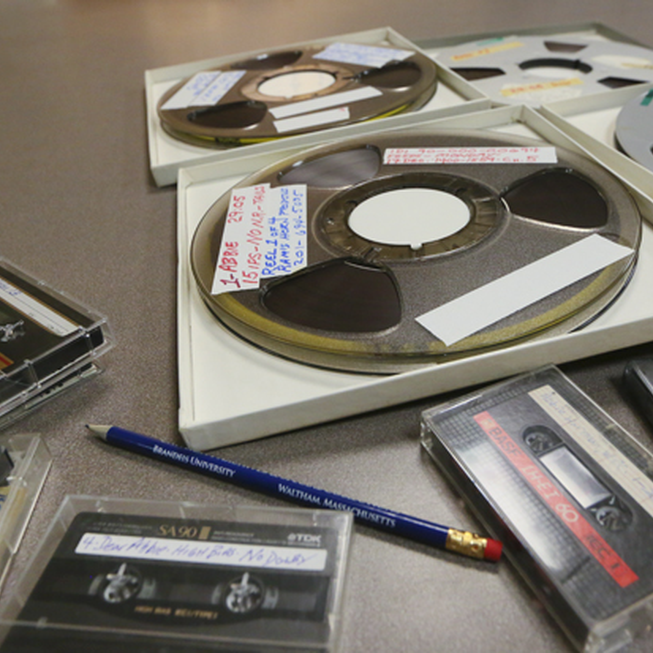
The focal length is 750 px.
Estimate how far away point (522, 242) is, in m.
0.41
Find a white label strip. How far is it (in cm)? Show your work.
Location: (201, 552)
Opposite edges: (78, 543), (324, 562)
Size in pixels = sqrt((324 - 78)**2 + (562 - 543)**2) = 247 px
Actual size ~ 9.6 cm
Distance = focal length * actual size / size in pixels = 750 * 9.6 / 247 = 29.1 cm
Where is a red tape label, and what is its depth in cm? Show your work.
Location: (557, 502)
Opposite edges: (479, 413), (631, 584)
Size in pixels = sqrt((631 - 479)**2 + (584 - 413)**2) = 229 px
Actual size ~ 8.9 cm
Distance = focal length * actual size / size in pixels = 750 * 8.9 / 229 = 29.1 cm
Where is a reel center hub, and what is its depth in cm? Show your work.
Location: (410, 217)
Opposite edges: (348, 222), (470, 212)
Size in pixels = sqrt((470 - 348)**2 + (222 - 212)**2) = 122 px
Actual size ~ 7.4 cm
Distance = focal length * actual size / size in pixels = 750 * 7.4 / 122 = 45.5 cm
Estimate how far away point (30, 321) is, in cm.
37.1
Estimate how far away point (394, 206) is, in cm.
46.3
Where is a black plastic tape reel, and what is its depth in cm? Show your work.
Location: (432, 274)
Opposite edges: (201, 293), (637, 214)
Size in pixels = sqrt((637 - 201)**2 + (293 - 214)**2) = 443 px
Actual size ~ 23.9 cm
Distance = focal length * actual size / size in pixels = 750 * 23.9 / 443 = 40.5 cm
